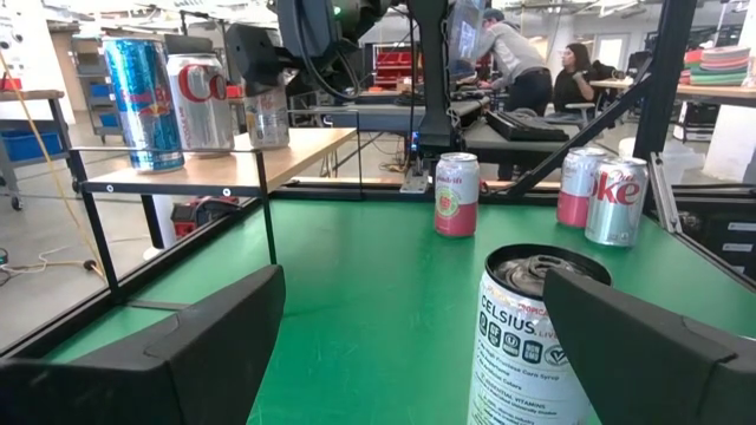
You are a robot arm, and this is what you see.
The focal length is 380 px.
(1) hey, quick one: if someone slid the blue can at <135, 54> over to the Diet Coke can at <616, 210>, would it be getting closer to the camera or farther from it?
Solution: farther
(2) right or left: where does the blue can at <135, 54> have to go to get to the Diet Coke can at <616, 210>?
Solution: right
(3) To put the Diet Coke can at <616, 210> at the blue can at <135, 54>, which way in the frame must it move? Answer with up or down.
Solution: up
